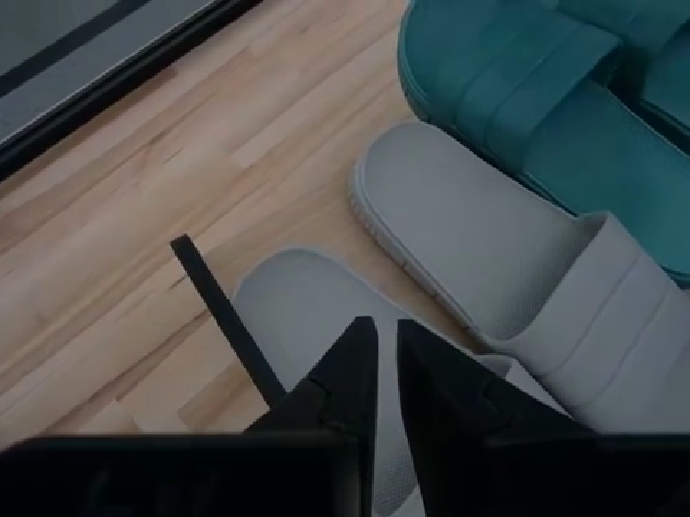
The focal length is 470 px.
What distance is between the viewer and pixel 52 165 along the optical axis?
18.45 inches

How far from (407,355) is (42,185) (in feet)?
1.620

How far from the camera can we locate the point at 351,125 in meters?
0.499

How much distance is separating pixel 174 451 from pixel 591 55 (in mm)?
325

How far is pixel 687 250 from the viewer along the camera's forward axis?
0.897 ft

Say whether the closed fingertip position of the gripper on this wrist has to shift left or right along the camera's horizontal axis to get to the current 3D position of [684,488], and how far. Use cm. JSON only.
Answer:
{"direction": "right", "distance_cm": 1.7}

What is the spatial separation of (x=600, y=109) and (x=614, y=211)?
72 millimetres

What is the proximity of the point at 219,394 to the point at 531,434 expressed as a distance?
38.7 centimetres

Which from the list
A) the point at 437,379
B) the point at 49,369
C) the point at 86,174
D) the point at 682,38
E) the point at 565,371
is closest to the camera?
the point at 437,379

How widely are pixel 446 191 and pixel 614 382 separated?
135mm

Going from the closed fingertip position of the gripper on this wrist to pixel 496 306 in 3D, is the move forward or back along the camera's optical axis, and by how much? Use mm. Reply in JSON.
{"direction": "forward", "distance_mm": 153}

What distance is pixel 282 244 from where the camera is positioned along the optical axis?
1.483 ft

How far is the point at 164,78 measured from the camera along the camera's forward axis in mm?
508

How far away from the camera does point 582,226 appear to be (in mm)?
270

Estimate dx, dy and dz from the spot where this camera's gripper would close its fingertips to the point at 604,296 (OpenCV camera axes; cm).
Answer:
(12.1, -0.1, 12.4)

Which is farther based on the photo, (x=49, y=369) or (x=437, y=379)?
(x=49, y=369)

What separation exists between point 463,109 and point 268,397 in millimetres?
205

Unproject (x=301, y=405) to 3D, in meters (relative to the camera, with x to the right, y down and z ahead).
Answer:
(-0.006, 0.021, 0.065)

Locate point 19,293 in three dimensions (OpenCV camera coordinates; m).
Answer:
(-0.302, 0.033, 0.427)

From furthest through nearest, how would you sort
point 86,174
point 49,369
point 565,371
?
point 86,174, point 49,369, point 565,371

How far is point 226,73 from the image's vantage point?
0.513 m

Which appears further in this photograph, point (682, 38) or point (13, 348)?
point (13, 348)

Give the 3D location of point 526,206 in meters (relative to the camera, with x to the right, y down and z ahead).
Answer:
(0.110, -0.032, 0.282)

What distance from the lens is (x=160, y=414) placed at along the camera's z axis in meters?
0.399

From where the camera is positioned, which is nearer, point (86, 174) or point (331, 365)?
point (331, 365)

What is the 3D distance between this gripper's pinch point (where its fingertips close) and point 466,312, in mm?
163

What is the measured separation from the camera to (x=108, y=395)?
15.84 inches
